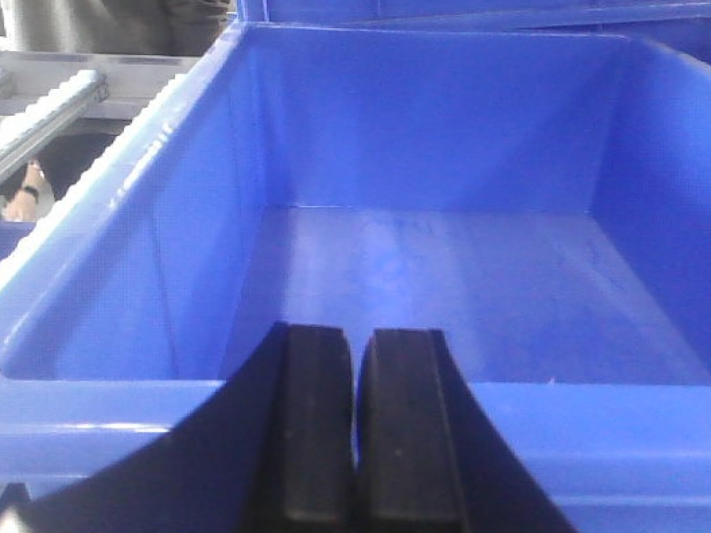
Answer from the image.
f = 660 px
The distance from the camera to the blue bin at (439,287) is 51.6 cm.
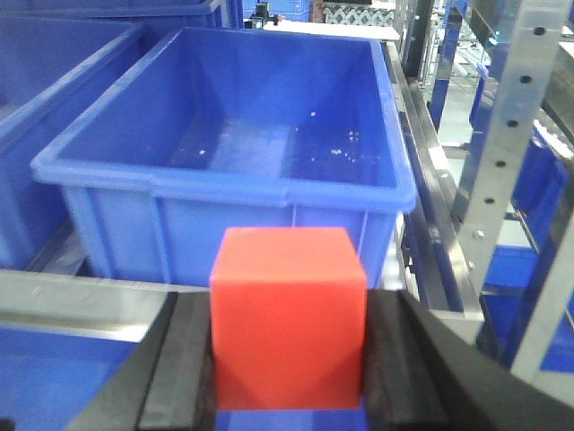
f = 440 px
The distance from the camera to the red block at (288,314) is 9.6 cm.
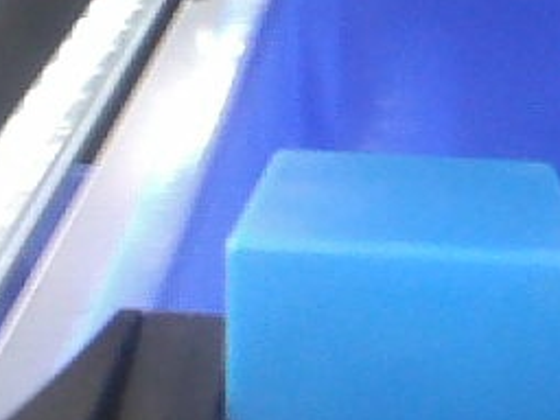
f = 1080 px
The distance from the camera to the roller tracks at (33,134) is 72.4 cm.
